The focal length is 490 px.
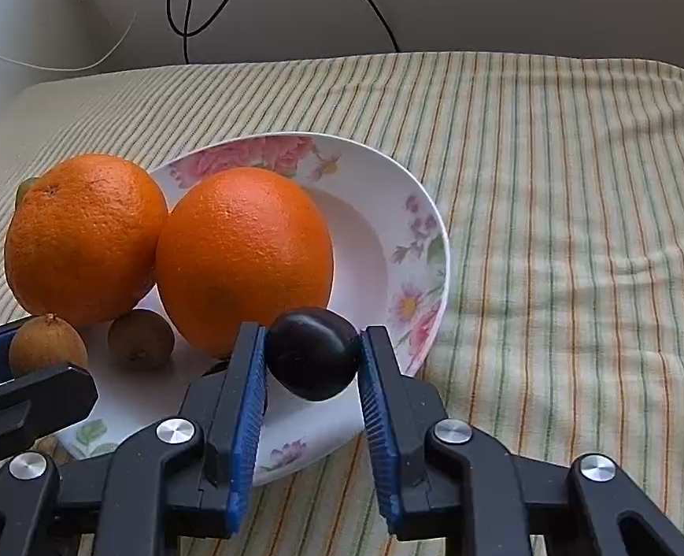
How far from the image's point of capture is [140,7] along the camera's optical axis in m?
0.484

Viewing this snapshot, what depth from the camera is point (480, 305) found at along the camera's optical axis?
0.627ft

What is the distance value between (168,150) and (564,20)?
380 mm

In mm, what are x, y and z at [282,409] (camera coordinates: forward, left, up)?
(160, 20, -45)

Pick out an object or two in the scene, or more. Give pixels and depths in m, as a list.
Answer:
- dark plum [312, 353]: 0.116 m

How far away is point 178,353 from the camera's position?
0.193 meters

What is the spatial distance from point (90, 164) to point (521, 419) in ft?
0.604

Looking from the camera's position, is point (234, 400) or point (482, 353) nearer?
point (234, 400)

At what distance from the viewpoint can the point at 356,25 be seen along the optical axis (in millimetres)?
456

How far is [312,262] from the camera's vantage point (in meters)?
0.156

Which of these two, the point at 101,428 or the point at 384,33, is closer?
the point at 101,428

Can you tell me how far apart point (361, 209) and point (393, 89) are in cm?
13.1

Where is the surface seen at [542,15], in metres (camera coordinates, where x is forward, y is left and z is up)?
(0.388, -0.199, 0.244)

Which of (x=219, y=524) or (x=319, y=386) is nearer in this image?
(x=219, y=524)

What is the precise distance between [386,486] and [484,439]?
0.019 metres

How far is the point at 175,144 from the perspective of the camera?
1.005ft

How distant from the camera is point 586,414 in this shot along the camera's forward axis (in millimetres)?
153

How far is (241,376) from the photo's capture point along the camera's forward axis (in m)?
0.098
